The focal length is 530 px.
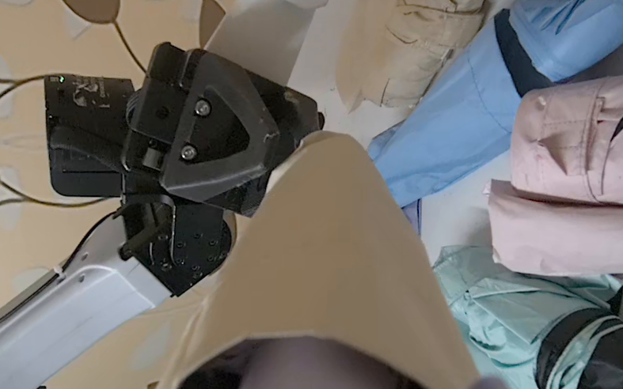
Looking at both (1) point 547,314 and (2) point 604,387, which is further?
(1) point 547,314

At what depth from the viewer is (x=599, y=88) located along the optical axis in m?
0.30

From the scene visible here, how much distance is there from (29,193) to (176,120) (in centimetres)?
57.0

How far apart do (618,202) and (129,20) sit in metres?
0.68

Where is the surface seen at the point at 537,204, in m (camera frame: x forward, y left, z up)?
(0.323, -0.133, -0.007)

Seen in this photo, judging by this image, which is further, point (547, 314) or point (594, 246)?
point (547, 314)

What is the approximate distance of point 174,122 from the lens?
28.3cm

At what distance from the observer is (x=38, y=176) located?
74.5 cm

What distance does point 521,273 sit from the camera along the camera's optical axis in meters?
0.35

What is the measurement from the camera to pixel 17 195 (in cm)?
73.7

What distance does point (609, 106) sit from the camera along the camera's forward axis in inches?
11.41

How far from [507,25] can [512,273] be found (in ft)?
0.50

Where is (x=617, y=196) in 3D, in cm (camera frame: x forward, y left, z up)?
(28.7, -16.0, -0.2)

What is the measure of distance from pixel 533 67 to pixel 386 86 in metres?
0.14

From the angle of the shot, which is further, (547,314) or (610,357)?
(547,314)

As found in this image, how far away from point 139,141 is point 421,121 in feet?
0.71

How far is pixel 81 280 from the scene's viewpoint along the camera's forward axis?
362 mm

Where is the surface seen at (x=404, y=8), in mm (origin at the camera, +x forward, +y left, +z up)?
(428, -72, 134)

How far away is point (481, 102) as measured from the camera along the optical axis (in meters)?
0.37

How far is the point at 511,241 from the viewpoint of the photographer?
0.33 meters

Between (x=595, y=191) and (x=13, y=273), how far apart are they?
75.1 cm
